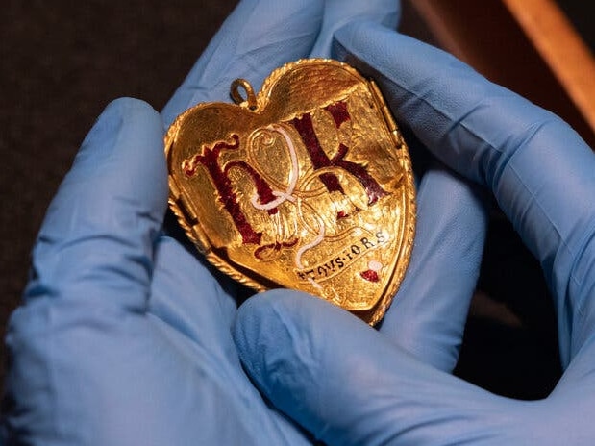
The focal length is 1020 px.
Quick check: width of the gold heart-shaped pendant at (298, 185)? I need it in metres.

Maybe 0.051 metres.

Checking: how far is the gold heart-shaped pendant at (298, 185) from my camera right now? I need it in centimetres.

About 22.1 centimetres from the camera.

